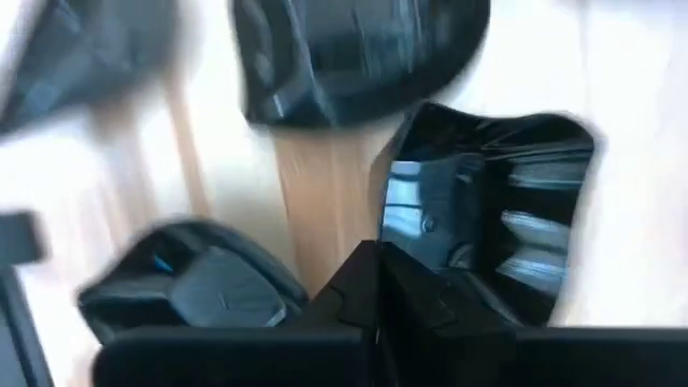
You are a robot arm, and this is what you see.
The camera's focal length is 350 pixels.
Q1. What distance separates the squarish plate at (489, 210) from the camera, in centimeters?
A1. 13.8 cm

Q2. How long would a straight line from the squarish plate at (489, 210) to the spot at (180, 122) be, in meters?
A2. 0.141 m

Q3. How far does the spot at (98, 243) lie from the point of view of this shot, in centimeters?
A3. 17.4 cm

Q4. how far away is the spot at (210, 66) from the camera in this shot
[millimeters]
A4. 156 mm

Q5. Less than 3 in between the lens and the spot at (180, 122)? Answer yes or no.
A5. no

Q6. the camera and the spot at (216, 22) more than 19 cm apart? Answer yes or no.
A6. no

